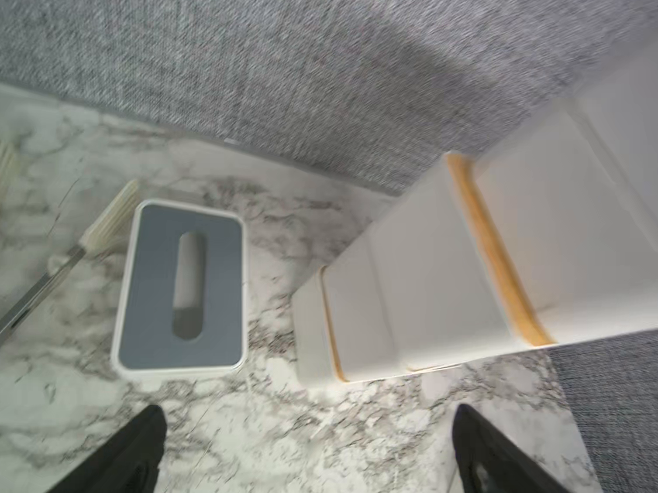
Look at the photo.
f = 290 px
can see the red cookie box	No
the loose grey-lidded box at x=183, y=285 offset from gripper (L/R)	Left: 130 mm
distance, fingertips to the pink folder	Not in this picture
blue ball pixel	Not in view
